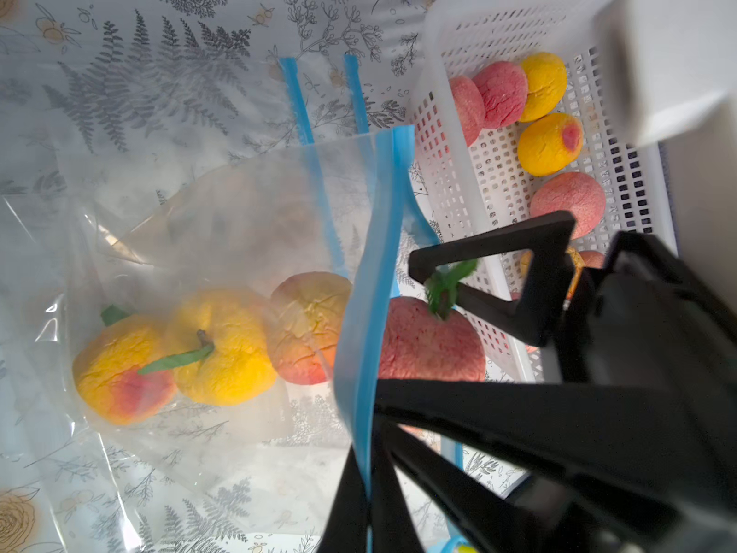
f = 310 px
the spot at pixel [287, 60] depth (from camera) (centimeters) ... 28.4
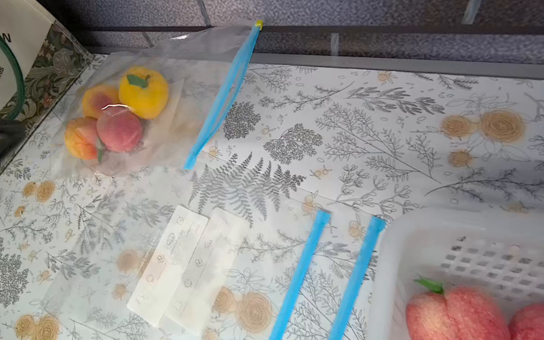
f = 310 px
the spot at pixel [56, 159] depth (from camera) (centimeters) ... 50.6
